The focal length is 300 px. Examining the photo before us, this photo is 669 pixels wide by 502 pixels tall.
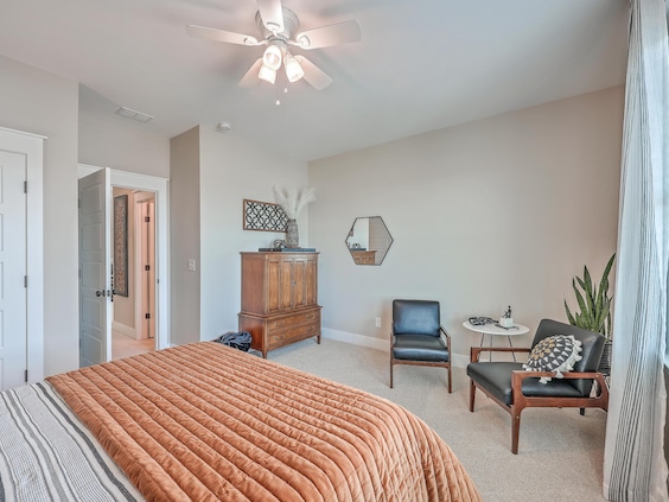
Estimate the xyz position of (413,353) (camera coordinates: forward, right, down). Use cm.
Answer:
(294, 75, 98)

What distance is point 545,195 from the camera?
3068mm

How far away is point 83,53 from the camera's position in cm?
218

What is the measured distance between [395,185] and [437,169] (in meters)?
0.55

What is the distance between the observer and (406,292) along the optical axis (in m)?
3.95

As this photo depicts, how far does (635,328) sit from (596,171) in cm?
185

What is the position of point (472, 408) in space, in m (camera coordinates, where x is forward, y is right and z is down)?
(2.54, 1.13, 1.30)

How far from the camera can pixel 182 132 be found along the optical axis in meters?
3.70

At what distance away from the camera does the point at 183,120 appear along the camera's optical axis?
3.34 metres

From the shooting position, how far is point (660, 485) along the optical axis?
1.53 m

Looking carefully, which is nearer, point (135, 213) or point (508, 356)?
point (508, 356)

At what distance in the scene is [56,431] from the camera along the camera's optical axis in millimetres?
1106

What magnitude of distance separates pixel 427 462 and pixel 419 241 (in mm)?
2822

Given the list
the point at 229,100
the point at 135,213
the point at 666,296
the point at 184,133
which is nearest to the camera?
the point at 666,296

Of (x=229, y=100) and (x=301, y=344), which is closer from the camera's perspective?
(x=229, y=100)

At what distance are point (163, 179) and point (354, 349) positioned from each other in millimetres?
3348

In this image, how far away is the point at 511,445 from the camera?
207 cm

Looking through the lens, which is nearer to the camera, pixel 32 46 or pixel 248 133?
pixel 32 46

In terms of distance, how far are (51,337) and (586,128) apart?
16.4ft

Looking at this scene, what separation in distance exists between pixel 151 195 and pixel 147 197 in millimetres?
122

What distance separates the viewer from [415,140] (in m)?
3.84

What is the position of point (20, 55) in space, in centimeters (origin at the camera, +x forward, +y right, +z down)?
(219, -234, -146)

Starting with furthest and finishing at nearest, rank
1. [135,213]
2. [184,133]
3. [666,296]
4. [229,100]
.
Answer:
[135,213] > [184,133] > [229,100] > [666,296]
